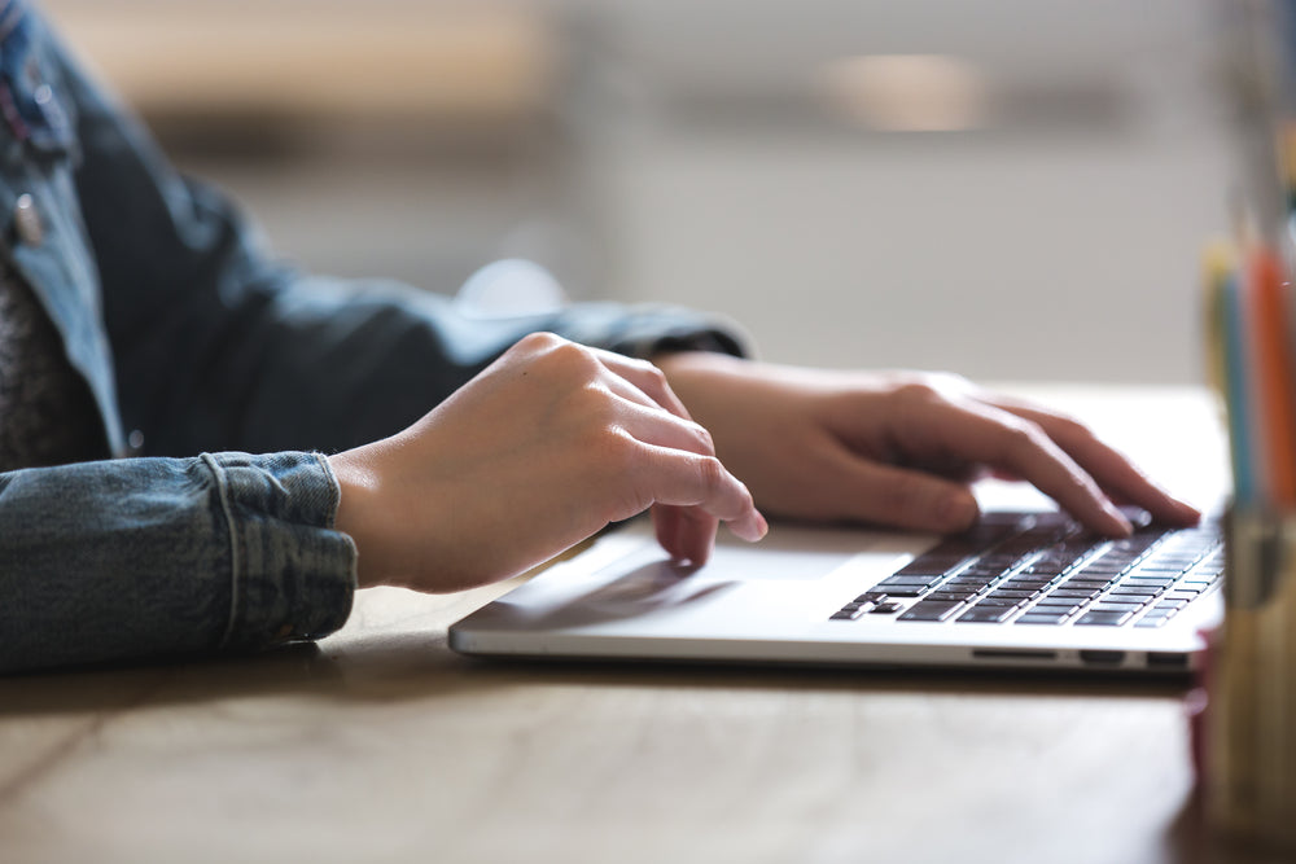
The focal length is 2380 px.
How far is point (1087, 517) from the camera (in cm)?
80.4
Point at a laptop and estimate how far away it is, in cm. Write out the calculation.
Position in the image: (880, 595)
Edge pixels: (450, 631), (1217, 584)
Span in the image = sqrt((1217 - 450)**2 + (631 - 584)**2) = 768 px
Physical span ~ 22.9 cm
Depth = focal length * physical span / span in the image = 2380 * 22.9 / 768 = 71.0 cm
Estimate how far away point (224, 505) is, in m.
0.70
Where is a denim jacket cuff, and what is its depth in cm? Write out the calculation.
Position in the image: (283, 548)
Edge pixels: (272, 455), (293, 639)
Span in the image = sqrt((293 - 272)**2 + (639 - 455)**2) = 185 px
Physical span ~ 5.4 cm
Depth = focal length * physical span / span in the image = 2380 * 5.4 / 185 = 69.5 cm
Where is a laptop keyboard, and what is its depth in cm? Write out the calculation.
Position in the image: (1049, 574)
Edge pixels: (831, 617), (1220, 562)
Span in the image = sqrt((1220 - 831)**2 + (617 - 562)**2) = 393 px
Physical span ~ 12.1 cm
Depth = focal length * physical span / span in the image = 2380 * 12.1 / 393 = 73.3 cm
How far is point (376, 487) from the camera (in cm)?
72.1
